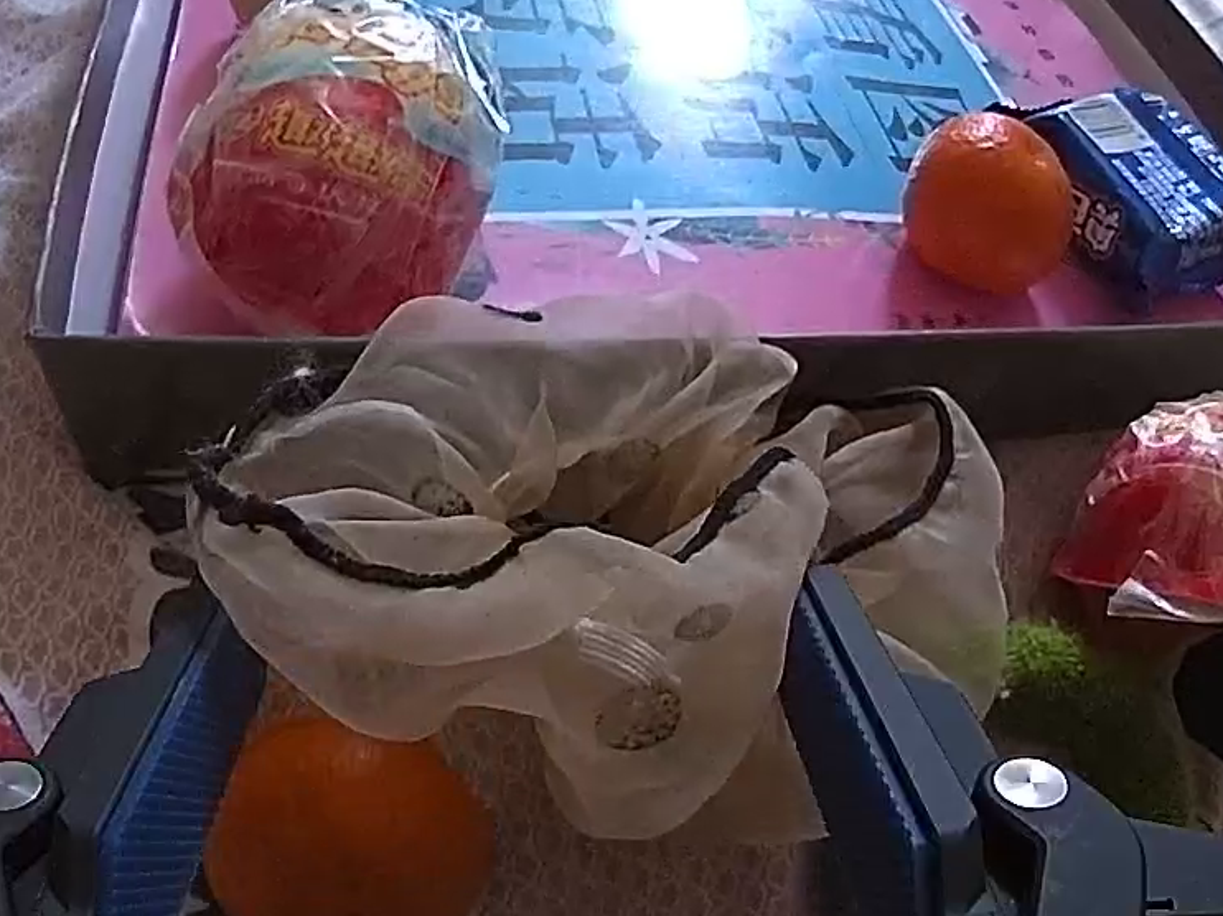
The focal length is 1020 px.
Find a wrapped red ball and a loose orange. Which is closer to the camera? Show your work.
Wrapped red ball: pixel (330, 167), depth: about 15.0 cm
Loose orange: pixel (340, 844), depth: about 11.2 cm
Depths: 11.2 < 15.0
Answer: loose orange
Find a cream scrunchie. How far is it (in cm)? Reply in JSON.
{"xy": [531, 559], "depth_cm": 9.8}
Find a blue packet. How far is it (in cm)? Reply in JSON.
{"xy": [1148, 186], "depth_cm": 21.1}
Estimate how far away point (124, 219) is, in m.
0.19
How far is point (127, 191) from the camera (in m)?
0.19
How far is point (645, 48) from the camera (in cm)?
25.2
